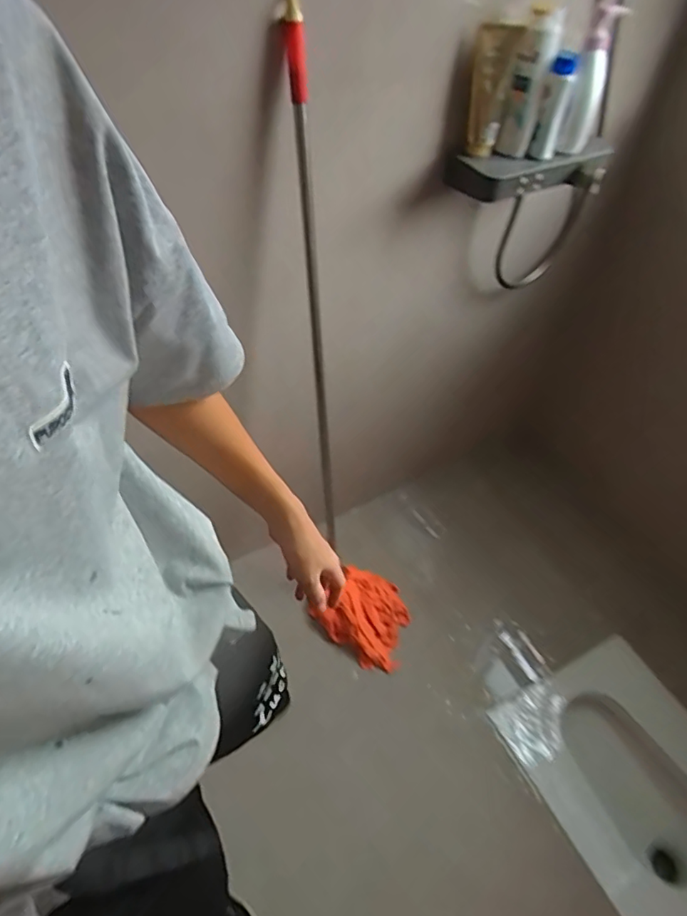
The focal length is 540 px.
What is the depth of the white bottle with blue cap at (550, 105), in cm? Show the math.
Edges: (568, 51), (539, 160)
True size ≈ 20.1 cm
Size in the image = √((568 − 539)² + (160 − 51)²) = 113 px
Distance = focal length × true size ÷ size in the image = 540 × 20.1 ÷ 113 = 96.1 cm
